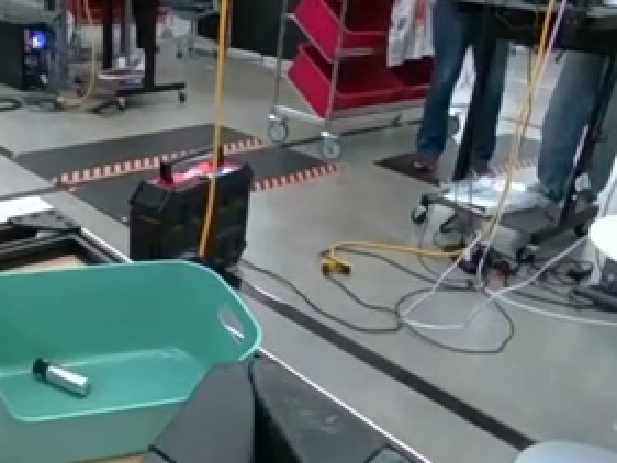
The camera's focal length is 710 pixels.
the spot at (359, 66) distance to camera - 14 feet.
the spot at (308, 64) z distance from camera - 14 feet.
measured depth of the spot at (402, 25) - 13 feet.
